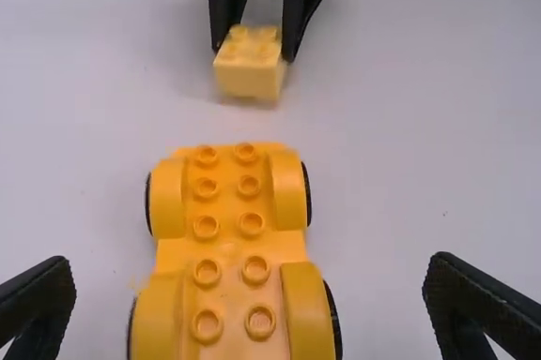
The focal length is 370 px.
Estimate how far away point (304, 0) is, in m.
0.19
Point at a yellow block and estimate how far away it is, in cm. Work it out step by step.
Pixel: (250, 67)
Edges: (245, 97), (256, 28)
Size in pixels = sqrt((256 - 245)**2 + (97 - 28)**2) = 70 px
Physical size ~ 3.7 cm
Depth = focal length * physical size / size in pixels = 370 * 3.7 / 70 = 19.6 cm
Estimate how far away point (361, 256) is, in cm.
14.6
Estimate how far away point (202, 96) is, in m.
0.21
